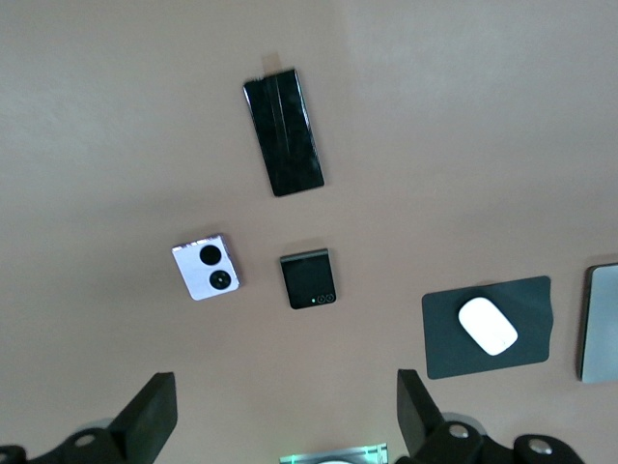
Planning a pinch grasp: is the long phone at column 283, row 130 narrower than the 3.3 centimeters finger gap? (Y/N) N
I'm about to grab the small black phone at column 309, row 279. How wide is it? 7.1 centimeters
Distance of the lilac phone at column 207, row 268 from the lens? 53.9 centimeters
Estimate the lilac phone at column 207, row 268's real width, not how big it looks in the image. 7.4 centimeters
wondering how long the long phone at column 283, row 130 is 15.5 centimeters
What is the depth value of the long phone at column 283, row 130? 49.4 centimeters
